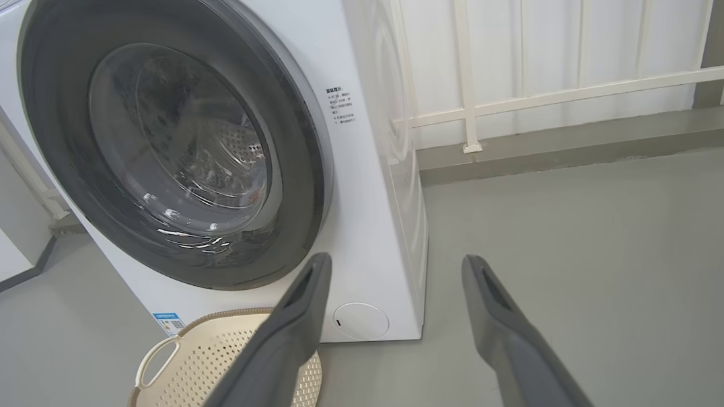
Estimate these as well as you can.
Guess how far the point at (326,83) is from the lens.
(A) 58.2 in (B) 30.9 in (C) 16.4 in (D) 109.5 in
C

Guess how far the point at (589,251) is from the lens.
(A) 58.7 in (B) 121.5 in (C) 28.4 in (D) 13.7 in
C

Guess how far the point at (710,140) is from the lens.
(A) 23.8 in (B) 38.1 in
B

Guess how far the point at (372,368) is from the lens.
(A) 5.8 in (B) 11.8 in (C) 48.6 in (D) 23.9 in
D

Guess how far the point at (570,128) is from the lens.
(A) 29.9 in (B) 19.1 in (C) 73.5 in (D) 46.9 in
D

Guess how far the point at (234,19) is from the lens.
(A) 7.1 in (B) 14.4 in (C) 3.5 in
B

